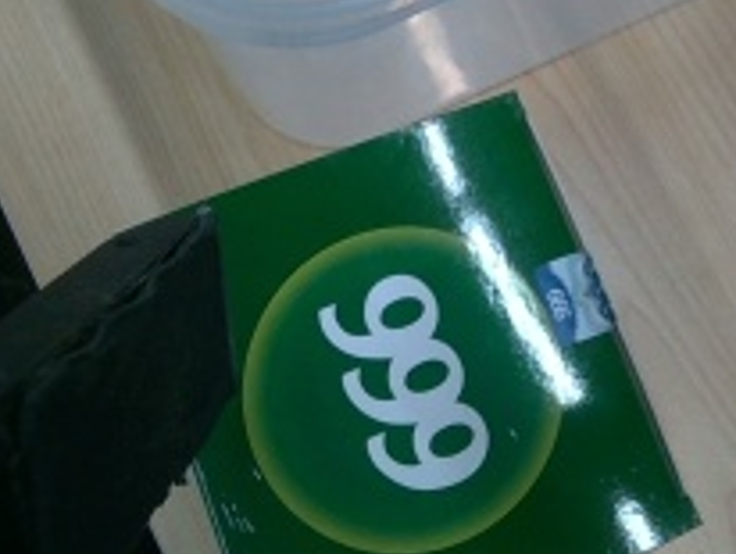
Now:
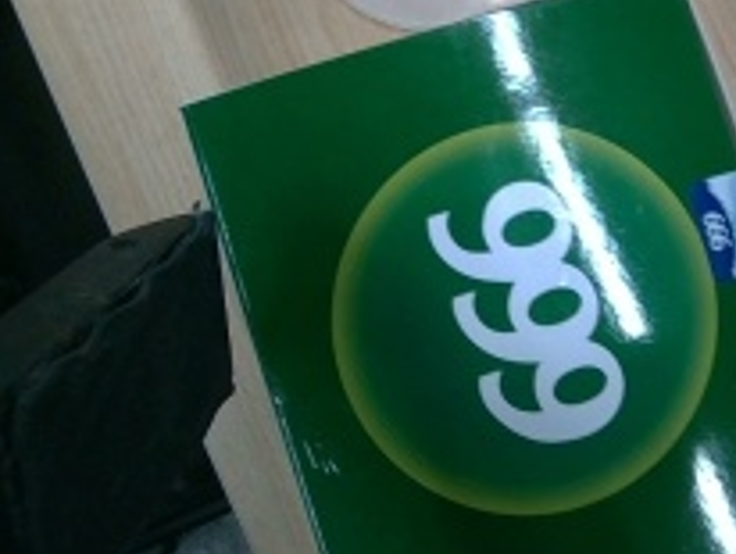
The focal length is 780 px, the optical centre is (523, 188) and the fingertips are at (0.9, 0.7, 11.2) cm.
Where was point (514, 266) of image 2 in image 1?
[392, 345]
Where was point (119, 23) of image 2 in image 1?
[69, 157]
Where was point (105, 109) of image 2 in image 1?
[57, 234]
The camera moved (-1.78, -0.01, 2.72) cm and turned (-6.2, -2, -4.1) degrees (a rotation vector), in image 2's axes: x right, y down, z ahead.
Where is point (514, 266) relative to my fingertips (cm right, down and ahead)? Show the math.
Same point in image 1: (392, 345)
Lens distortion: small
With the camera's turn undone = (392, 345) rotated by (6.2, 2, 4.1) degrees = (414, 250)
Shift in x = 414 - 514 = -100 px
Pixels from centre = 414 - 523 = -109 px
Depth = (focal length · move right - pixels from centre · move ahead) / shift = (780 · (-1.78) - (-109) · 2.72) / (-100) = (-1388.4 - (-296.48)) / (-100) = -1091.92 / (-100) = 10.9 cm
Right of the camera = (x - centre x) · depth / focal length = (514 - 523) · 10.9 / 780 = -0.1 cm
Down from the camera = (y - centre y) · depth / focal length = (266 - 188) · 10.9 / 780 = 1.1 cm
From the fingertips = (right, down, depth) - fingertips = (-0.1, 1.1, 10.9) - (0.9, 0.7, 11.2) = (-1.0, 0.4, -0.3) cm
If I closed now, would that point be between the fingertips? yes
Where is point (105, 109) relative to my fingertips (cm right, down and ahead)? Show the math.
Same point in image 1: (57, 234)
Lens distortion: small
With the camera's turn undone = (57, 234) rotated by (6.2, 2, 4.1) degrees = (93, 118)
Shift in x = 93 - 105 = -12 px
Pixels from centre = 93 - 523 = -430 px
Depth = (focal length · move right - pixels from centre · move ahead) / shift = (780 · (-1.78) - (-430) · 2.72) / (-12) = (-1388.4 - (-1169.6)) / (-12) = -218.8 / (-12) = 18.2 cm
Right of the camera = (x - centre x) · depth / focal length = (105 - 523) · 18.2 / 780 = -9.8 cm
Down from the camera = (y - centre y) · depth / focal length = (109 - 188) · 18.2 / 780 = -1.8 cm
From the fingertips = (right, down, depth) - fingertips = (-9.8, -1.8, 18.2) - (0.9, 0.7, 11.2) = (-10.7, -2.5, 7.0) cm
If I closed now, would that point be between the fingertips? no
